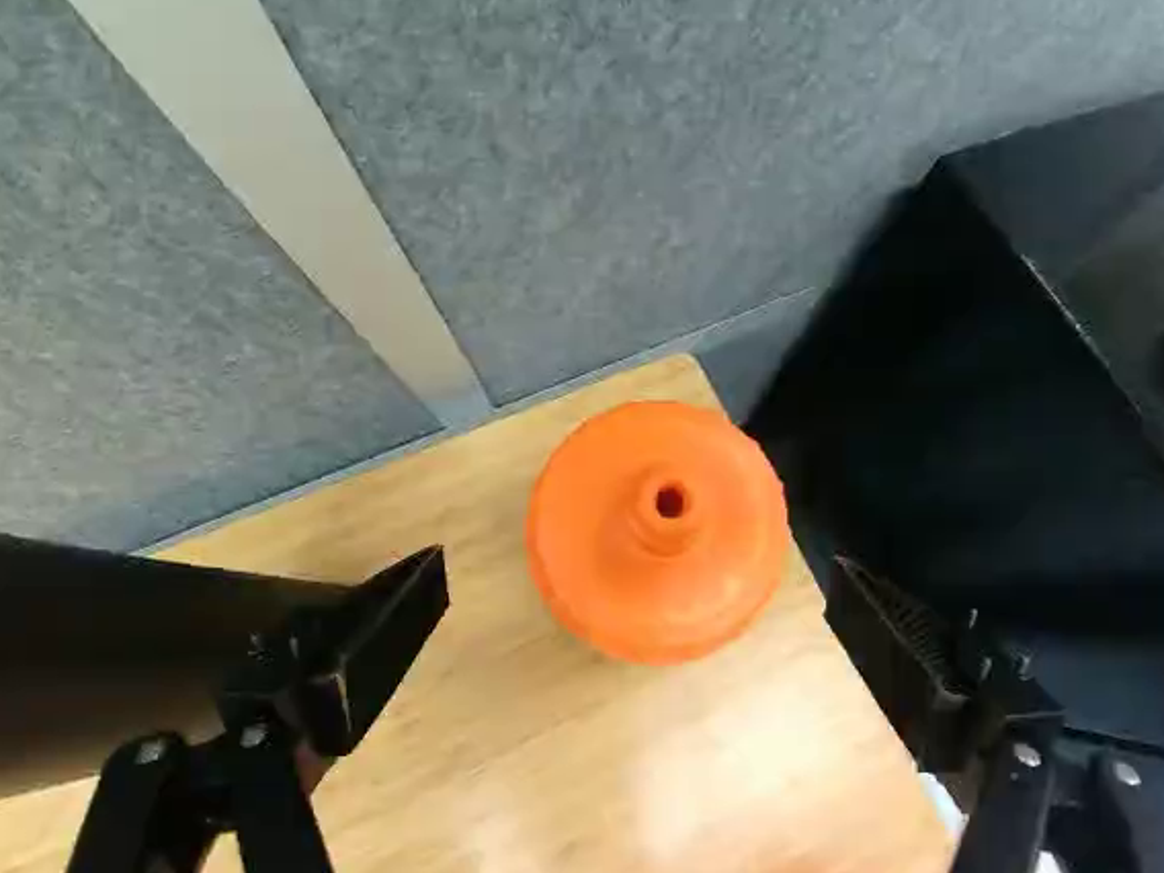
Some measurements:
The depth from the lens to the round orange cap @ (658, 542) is 11 cm.
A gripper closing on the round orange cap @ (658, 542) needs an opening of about 7 cm.
